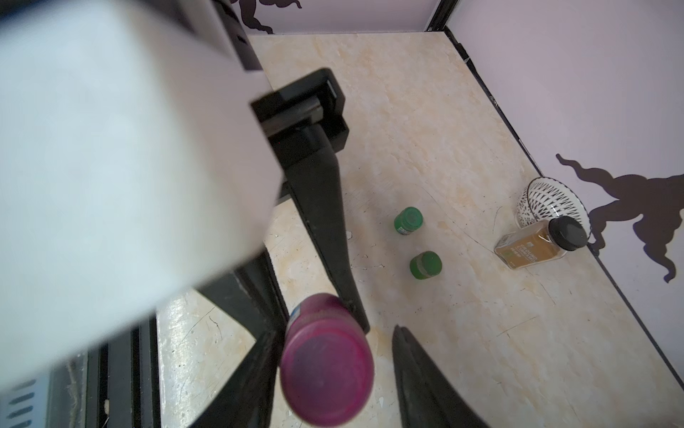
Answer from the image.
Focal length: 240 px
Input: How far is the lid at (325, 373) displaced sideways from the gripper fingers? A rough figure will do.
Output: About 3 millimeters left, I think.
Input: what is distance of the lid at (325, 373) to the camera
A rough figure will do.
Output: 81 millimeters from the camera.
